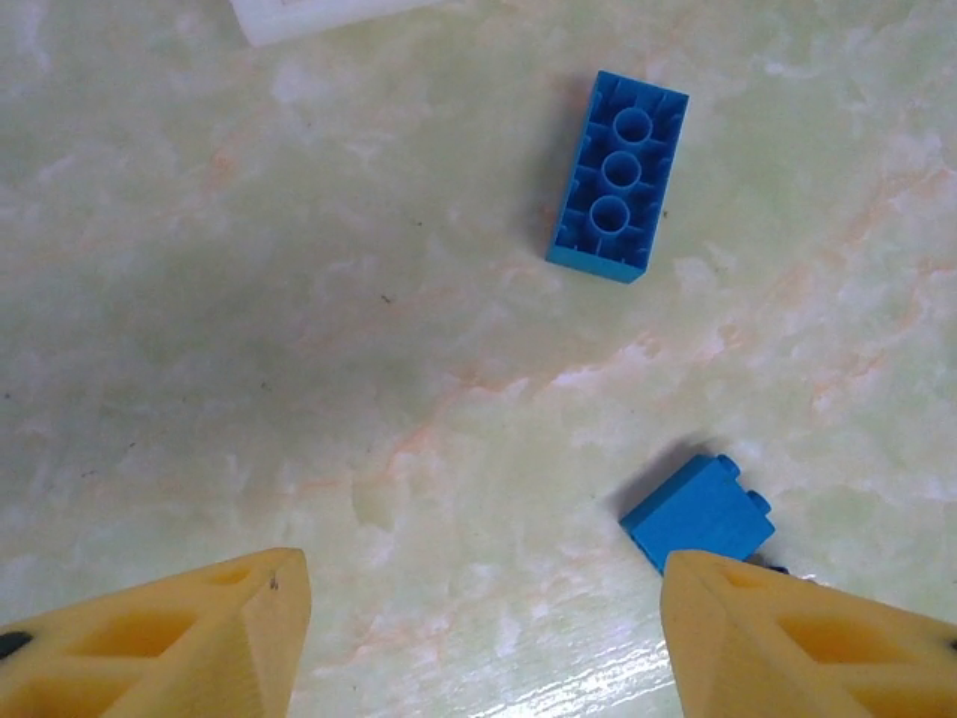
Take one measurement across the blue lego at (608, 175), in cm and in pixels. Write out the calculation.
Real size ≈ 3.1 cm
Endpoints: (575, 166), (664, 191)
Apparent size = sqrt((664 - 575)^2 + (191 - 166)^2) = 92 px
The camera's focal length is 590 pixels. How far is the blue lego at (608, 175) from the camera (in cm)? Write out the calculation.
Distance from the camera = focal length * real size / apparent size = 590 * 3.1 / 92 = 19.9 cm
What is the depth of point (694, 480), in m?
0.194
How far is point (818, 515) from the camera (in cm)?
20.9
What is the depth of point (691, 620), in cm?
8.2
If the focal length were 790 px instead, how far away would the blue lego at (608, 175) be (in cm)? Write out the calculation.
Distance from the camera = focal length * real size / apparent size = 790 * 3.1 / 92 = 26.6 cm
